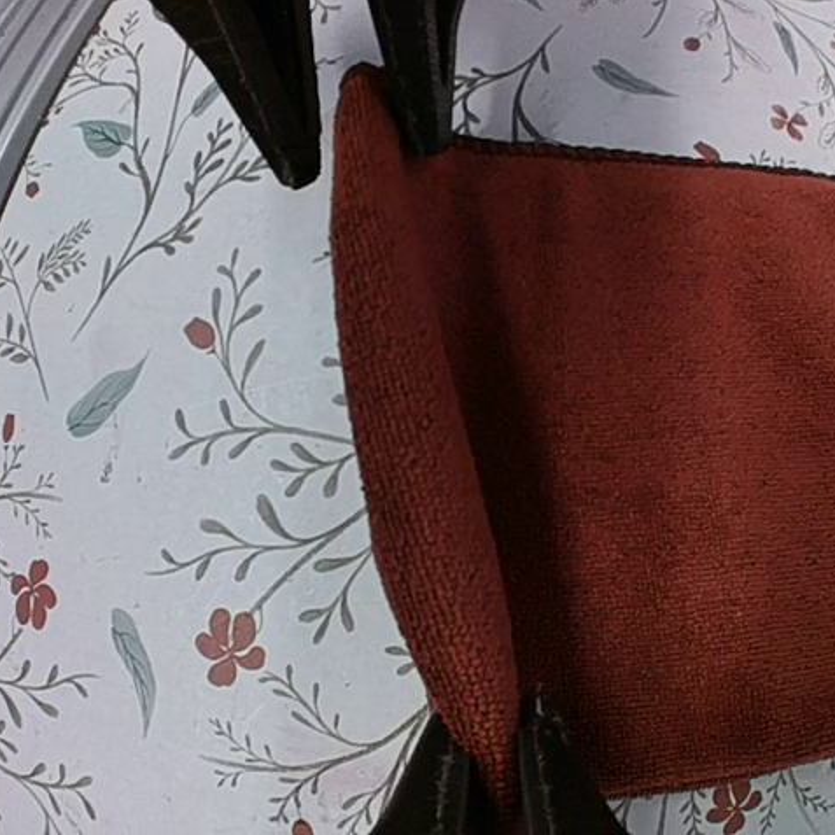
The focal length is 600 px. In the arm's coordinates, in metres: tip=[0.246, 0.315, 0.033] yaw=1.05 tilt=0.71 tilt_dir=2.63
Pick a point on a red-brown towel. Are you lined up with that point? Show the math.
Red-brown towel: pixel (699, 424)
Spot straight below the gripper: (494, 687)
Offset right in the picture ≈ 0.046 m
Offset up in the picture ≈ 0.055 m
Picture right, in the arm's axes = (cos(yaw), sin(yaw)) = (cos(1.05), sin(1.05)) = (0.498, 0.867)
Picture up, in the arm's axes = (-sin(yaw), cos(yaw)) = (-0.867, 0.498)
Move = offset right × picture right + offset up × picture up = 0.046 × (0.498, 0.867) + 0.055 × (-0.867, 0.498) = (-0.025, 0.067) m
Target = tip + move = (0.246, 0.315) + (-0.025, 0.067) = (0.221, 0.382) m
Length of the move = √((-0.025)² + 0.067²) = 0.072 m
Lined up (within 0.02 m)? 0.072 ≥ 0.02, so no
